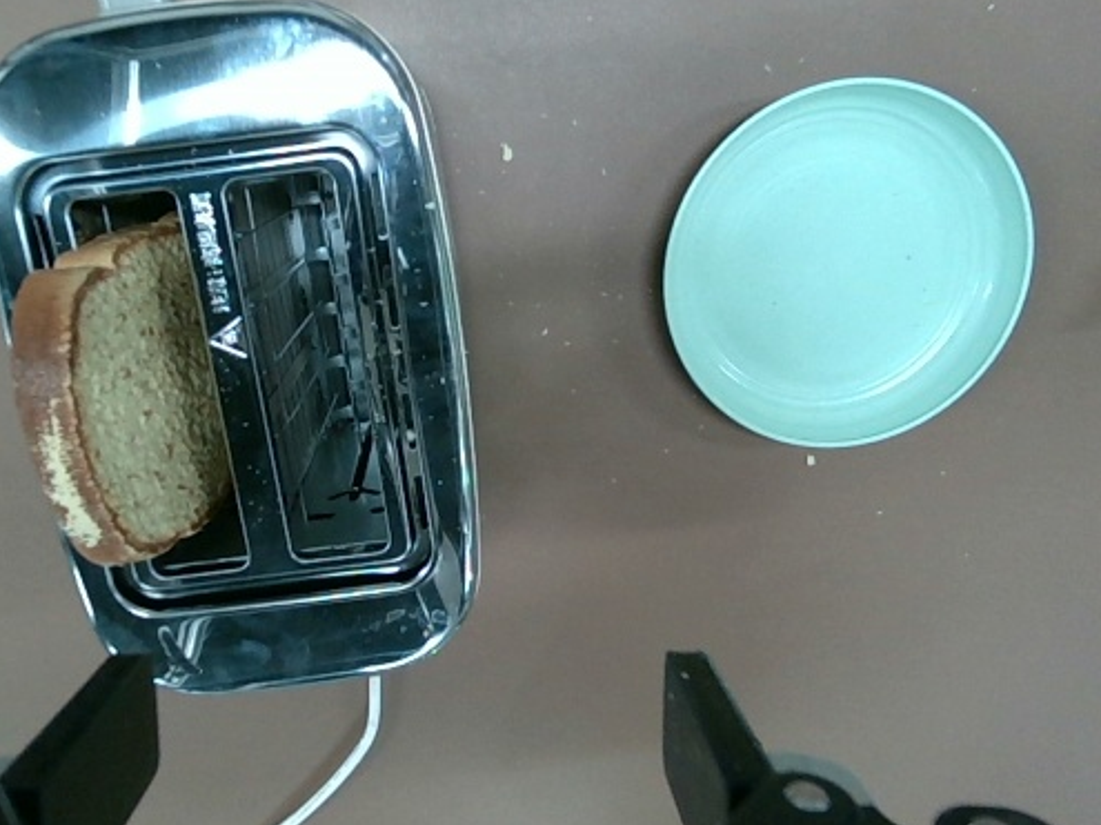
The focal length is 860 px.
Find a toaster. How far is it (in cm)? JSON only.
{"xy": [261, 118], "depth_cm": 27.3}
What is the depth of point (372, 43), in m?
0.27
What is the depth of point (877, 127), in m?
0.45
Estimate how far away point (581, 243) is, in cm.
47.2
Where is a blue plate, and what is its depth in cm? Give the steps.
Position in the image: (848, 267)
Endpoints: (711, 400), (986, 125)
Apparent size = sqrt((986 - 711)^2 + (400 - 125)^2) = 389 px
True size ≈ 19.9 cm
Distance from the camera = focal length * true size / apparent size = 860 * 19.9 / 389 = 44.0 cm
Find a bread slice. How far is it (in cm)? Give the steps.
Position in the image: (116, 392)
Endpoints: (85, 246), (149, 555)
Apparent size = sqrt((149 - 85)^2 + (555 - 246)^2) = 316 px
True size ≈ 10.1 cm
Distance from the camera = focal length * true size / apparent size = 860 * 10.1 / 316 = 27.5 cm
